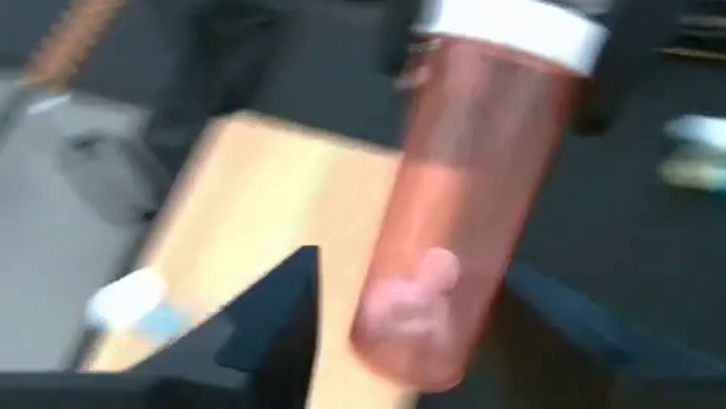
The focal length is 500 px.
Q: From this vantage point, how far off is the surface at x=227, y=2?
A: 48.0 centimetres
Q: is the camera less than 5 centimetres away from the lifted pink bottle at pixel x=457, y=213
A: no
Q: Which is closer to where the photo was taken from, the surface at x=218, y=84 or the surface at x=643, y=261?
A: the surface at x=643, y=261
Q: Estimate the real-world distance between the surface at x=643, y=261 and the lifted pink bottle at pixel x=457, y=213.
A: 36.7 centimetres
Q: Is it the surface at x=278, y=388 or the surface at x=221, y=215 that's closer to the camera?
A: the surface at x=278, y=388
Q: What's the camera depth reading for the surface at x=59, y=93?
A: 157.3 centimetres
